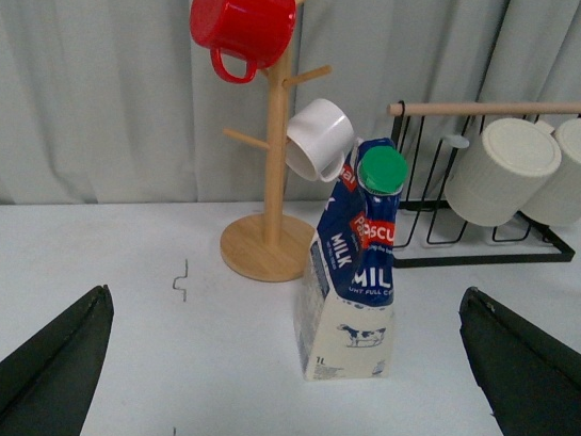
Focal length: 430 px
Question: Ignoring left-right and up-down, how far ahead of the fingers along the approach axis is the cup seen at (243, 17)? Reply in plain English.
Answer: The forward offset of the cup seen at (243, 17) from the gripper's fingertips along the gripper's pointing direction is 28.3 cm.

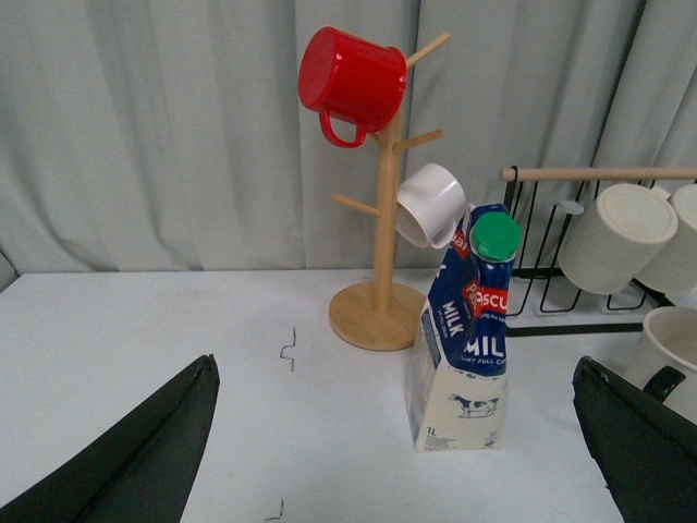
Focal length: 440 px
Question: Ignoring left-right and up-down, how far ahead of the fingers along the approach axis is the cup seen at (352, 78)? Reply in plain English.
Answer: The forward offset of the cup seen at (352, 78) from the gripper's fingertips along the gripper's pointing direction is 28.2 cm.

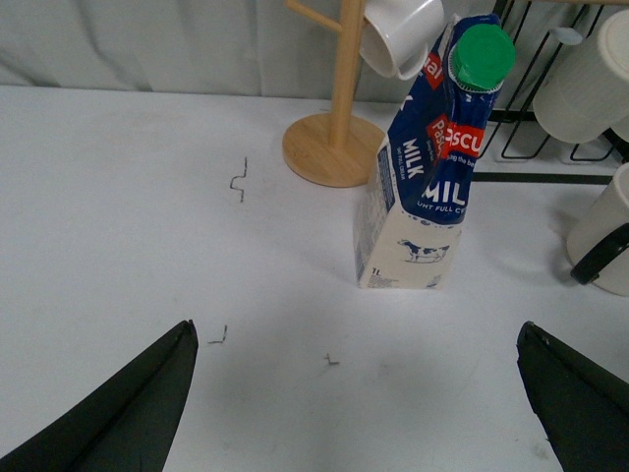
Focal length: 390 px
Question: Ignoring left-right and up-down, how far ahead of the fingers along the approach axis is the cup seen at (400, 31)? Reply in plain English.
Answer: The forward offset of the cup seen at (400, 31) from the gripper's fingertips along the gripper's pointing direction is 31.0 cm.

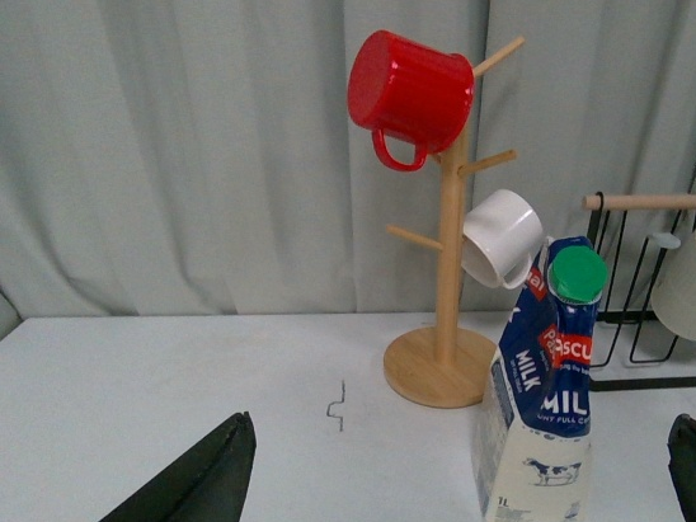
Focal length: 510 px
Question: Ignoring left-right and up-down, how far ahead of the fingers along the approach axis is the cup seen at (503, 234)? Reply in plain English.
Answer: The forward offset of the cup seen at (503, 234) from the gripper's fingertips along the gripper's pointing direction is 34.5 cm.

